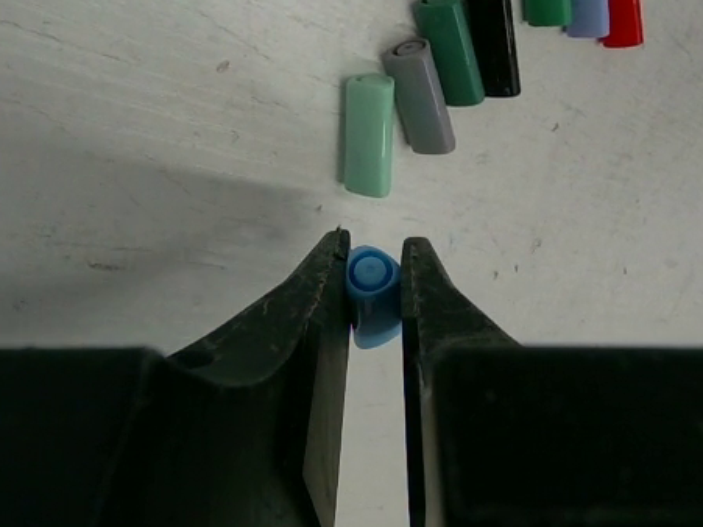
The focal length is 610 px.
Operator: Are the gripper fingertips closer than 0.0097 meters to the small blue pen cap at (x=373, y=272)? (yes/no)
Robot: No
